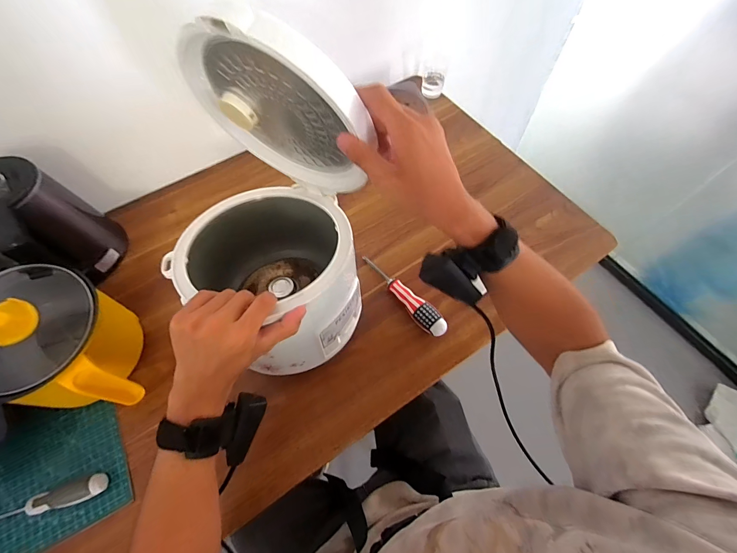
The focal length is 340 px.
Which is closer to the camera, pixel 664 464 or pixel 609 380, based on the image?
pixel 664 464

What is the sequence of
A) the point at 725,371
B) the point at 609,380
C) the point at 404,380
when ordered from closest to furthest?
the point at 609,380 < the point at 404,380 < the point at 725,371

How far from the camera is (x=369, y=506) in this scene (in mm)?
541

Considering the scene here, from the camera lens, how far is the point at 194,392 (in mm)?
323

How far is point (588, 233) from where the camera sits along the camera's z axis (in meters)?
0.602

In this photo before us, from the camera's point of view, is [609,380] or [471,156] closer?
[609,380]

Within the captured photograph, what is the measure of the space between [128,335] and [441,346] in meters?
0.484

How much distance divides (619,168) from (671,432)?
1237 millimetres

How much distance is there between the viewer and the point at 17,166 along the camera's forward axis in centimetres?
46.0

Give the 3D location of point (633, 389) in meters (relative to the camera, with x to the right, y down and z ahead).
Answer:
(0.229, 0.098, 0.290)

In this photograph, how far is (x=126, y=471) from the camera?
45.6 cm

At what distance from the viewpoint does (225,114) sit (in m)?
0.375

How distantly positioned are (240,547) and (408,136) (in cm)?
69.7

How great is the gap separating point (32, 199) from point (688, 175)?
1593 millimetres

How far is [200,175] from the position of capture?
0.711 metres

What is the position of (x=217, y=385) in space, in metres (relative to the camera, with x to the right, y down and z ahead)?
(-0.146, 0.106, 0.325)

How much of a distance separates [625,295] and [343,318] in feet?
4.453

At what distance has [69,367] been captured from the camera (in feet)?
1.295

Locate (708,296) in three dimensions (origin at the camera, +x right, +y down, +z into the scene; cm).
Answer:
(115.2, 6.9, 113.6)

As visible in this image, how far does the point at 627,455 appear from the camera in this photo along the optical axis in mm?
251

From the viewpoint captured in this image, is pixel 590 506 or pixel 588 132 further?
pixel 588 132

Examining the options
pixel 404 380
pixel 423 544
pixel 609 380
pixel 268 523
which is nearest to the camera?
pixel 609 380

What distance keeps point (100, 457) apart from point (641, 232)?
5.266ft
